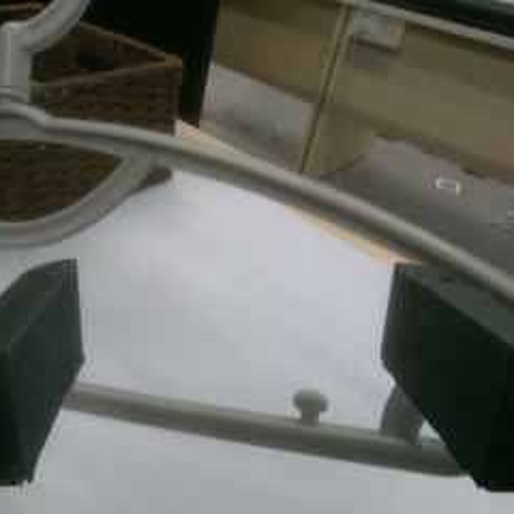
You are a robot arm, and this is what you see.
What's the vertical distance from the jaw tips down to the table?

around 170 mm

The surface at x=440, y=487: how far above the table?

around 0 mm

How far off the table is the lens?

around 242 mm

